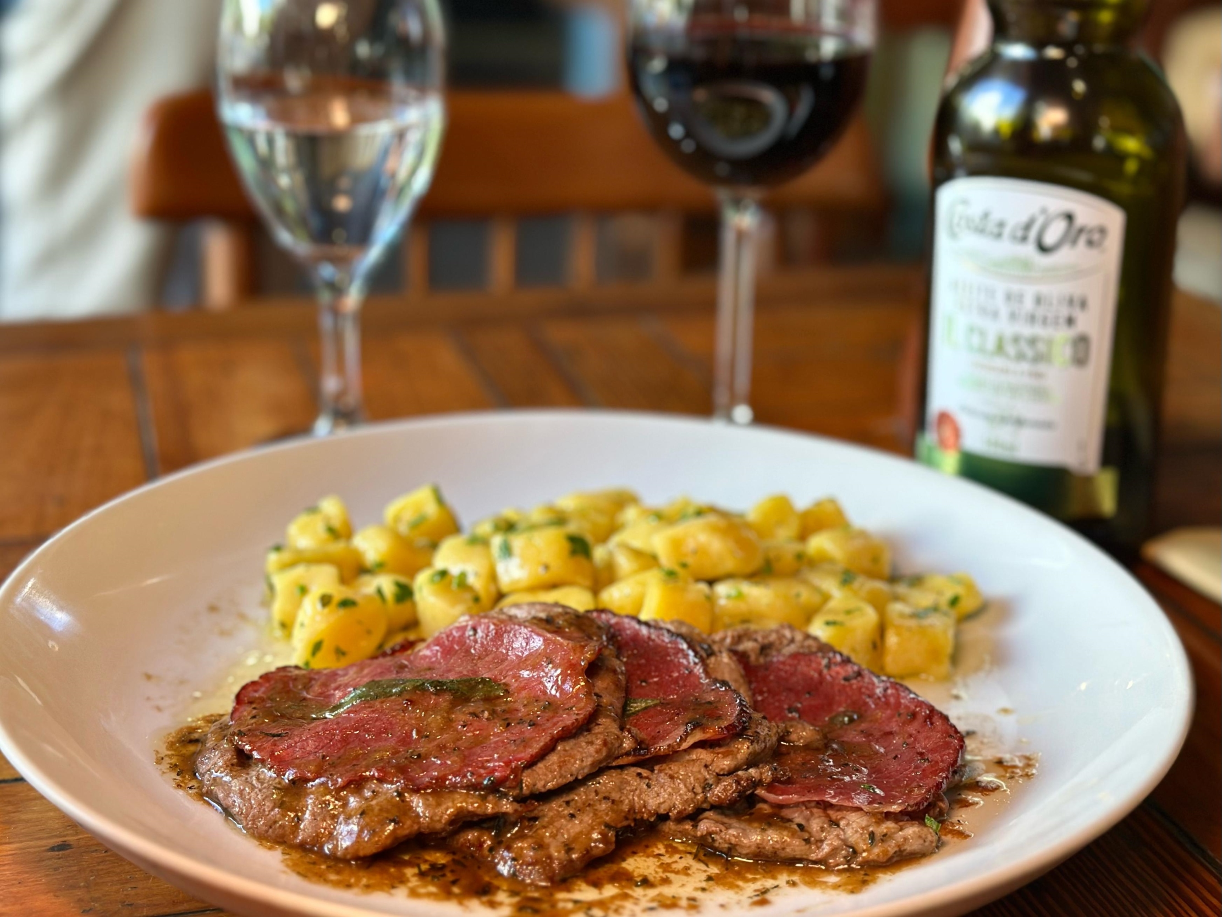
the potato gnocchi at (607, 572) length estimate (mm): 199
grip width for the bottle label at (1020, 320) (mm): 54
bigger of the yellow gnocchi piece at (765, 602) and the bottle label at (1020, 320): bottle label
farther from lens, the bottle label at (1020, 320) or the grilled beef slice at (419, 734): bottle label
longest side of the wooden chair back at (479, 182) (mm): 363
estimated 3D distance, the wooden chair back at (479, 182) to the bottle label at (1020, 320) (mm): 451
